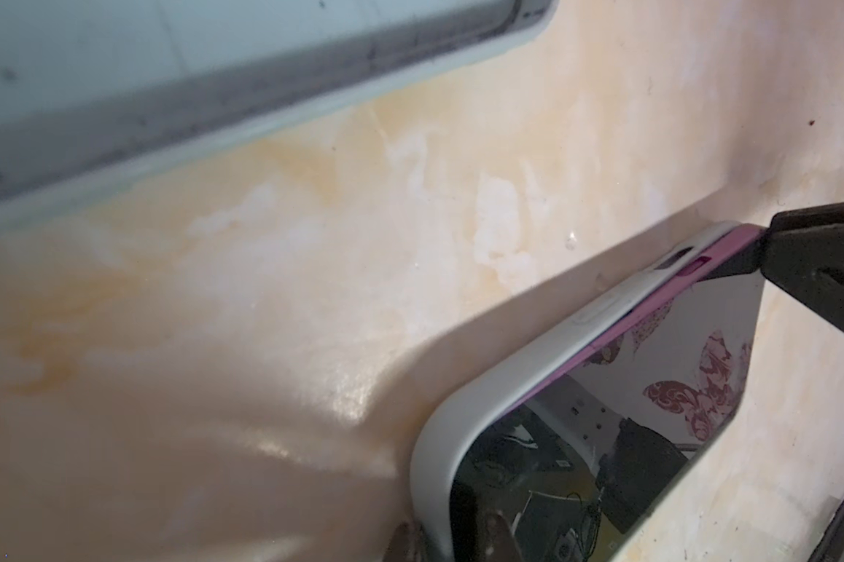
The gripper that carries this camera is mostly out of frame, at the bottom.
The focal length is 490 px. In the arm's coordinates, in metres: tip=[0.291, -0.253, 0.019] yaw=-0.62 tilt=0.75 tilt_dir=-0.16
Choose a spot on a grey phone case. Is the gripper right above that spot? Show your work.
Grey phone case: at (439, 461)
Spot straight below the gripper: (443, 554)
Offset right in the image: about -0.001 m
Offset up in the image: about 0.018 m
Image right, in the arm's axes = (cos(yaw), sin(yaw)) = (cos(-0.62), sin(-0.62)) = (0.814, -0.581)
Image up, in the arm's axes = (-sin(yaw), cos(yaw)) = (0.581, 0.814)
Move = offset right * image right + offset up * image up = -0.001 * (0.814, -0.581) + 0.018 * (0.581, 0.814) = (0.010, 0.015) m
New position = tip + move = (0.291, -0.253) + (0.010, 0.015) = (0.301, -0.238) m
Length of the move = sqrt(0.010^2 + 0.015^2) = 0.018 m
Lined up (within 0.02 m)? 0.018 < 0.02, so yes
